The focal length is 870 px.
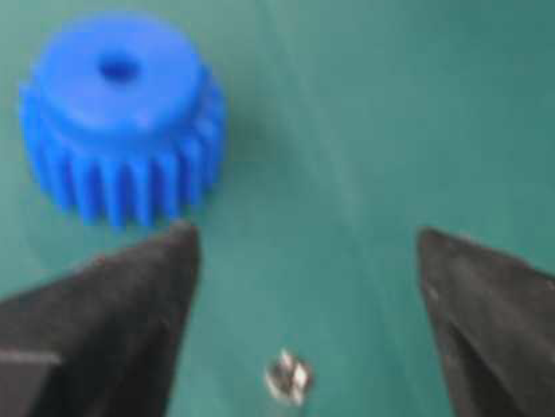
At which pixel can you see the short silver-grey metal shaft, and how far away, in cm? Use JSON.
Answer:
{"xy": [281, 408], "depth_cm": 22.7}

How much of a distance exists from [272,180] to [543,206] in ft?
0.325

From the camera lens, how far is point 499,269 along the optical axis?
0.386 feet

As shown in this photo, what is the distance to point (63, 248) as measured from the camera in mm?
287

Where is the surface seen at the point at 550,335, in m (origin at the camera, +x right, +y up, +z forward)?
(0.029, -0.014, 0.092)

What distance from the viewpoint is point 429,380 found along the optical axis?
270 millimetres

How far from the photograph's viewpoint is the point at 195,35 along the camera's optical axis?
1.158 ft

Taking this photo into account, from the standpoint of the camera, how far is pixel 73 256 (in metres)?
0.285

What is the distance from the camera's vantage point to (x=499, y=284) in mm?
112

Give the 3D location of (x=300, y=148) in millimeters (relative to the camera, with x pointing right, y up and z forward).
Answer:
(8, 22, 322)

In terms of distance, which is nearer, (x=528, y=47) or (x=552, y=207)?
(x=552, y=207)

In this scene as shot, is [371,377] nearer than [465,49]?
Yes

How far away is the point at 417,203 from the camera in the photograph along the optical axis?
1.018 feet

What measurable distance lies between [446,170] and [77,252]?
0.444 feet

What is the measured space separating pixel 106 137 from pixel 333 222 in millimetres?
84

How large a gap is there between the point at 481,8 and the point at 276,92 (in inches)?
4.22

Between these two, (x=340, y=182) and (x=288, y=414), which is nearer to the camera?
(x=288, y=414)

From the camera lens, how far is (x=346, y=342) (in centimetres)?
27.5
